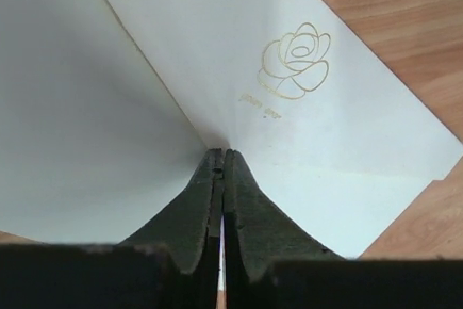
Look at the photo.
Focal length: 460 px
In reality, the printed rose near (292, 77) is 26 millimetres wide.
The distance from the camera to the printed rose near (292, 77) is 149 millimetres.
